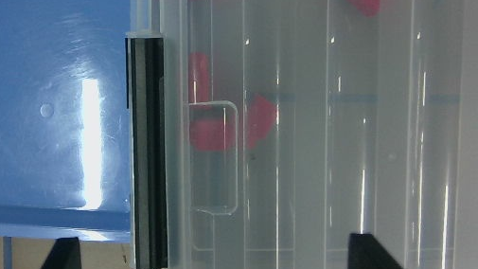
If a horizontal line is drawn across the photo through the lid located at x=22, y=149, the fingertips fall below it.
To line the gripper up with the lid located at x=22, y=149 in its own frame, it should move 18.8 cm left and 4.9 cm down.
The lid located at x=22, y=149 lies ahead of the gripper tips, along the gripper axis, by 32.4 cm.
